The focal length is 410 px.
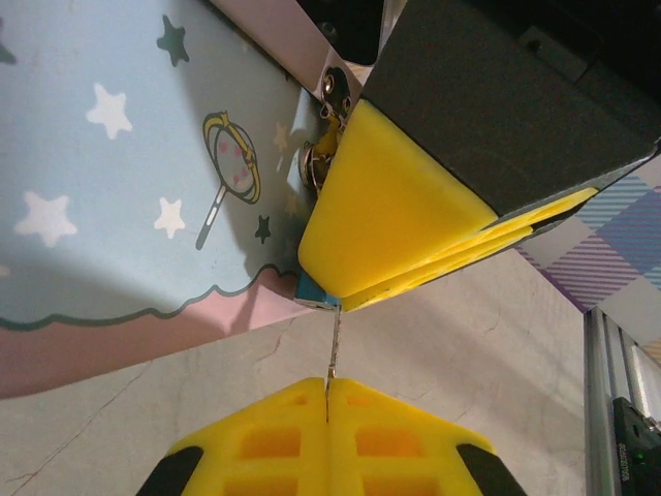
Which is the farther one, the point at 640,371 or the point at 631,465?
the point at 640,371

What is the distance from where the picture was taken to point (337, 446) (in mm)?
63

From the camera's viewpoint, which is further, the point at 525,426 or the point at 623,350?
the point at 623,350

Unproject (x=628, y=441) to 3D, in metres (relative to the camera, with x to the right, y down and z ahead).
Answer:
(0.280, 0.177, 0.371)

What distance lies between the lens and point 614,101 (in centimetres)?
8.1

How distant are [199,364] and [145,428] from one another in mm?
40

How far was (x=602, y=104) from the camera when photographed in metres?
0.081

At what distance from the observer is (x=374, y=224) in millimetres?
83

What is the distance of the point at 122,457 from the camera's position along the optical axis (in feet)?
0.530

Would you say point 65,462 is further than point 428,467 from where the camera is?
Yes

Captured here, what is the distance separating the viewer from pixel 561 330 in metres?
0.481

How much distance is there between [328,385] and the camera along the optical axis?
86mm

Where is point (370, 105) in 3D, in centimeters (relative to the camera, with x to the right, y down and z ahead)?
(1.0, -3.0, 8.5)

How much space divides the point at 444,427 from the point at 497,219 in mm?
40

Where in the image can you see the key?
(333, 357)

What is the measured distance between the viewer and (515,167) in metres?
0.079

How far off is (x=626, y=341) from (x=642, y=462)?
0.289 meters

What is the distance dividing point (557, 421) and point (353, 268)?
1.171 ft
